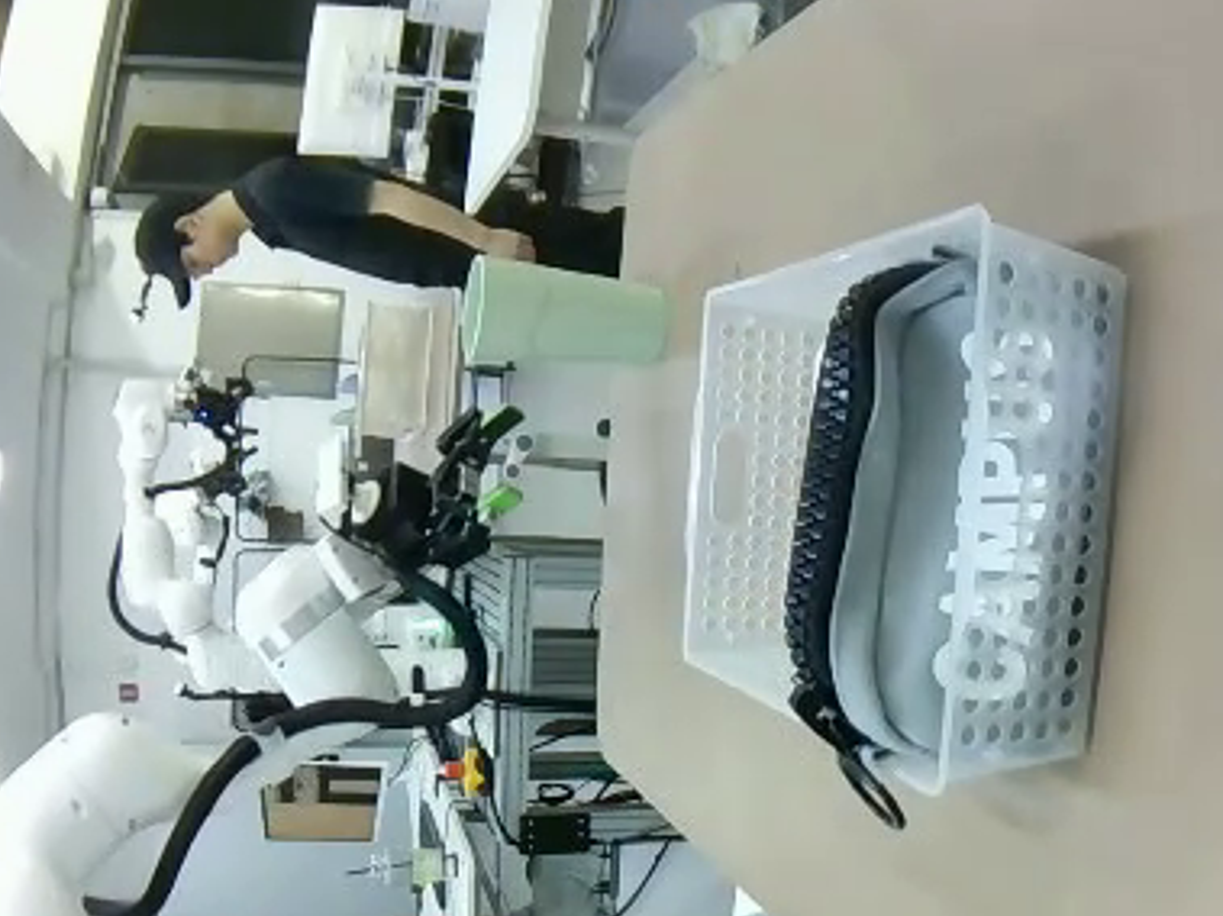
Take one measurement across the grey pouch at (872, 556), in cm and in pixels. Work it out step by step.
Real size ~ 20.2 cm
Opposite edges: (855, 788), (893, 270)
Size in pixels = sqrt((893 - 855)**2 + (788 - 270)**2) = 519 px
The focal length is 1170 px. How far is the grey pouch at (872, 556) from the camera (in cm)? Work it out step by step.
Distance = focal length * real size / size in pixels = 1170 * 20.2 / 519 = 45.5 cm
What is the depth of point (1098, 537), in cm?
43.8
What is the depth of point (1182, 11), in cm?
38.7
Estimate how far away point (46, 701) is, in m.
4.658
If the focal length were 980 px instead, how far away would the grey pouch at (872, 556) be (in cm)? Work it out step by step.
Distance = focal length * real size / size in pixels = 980 * 20.2 / 519 = 38.1 cm
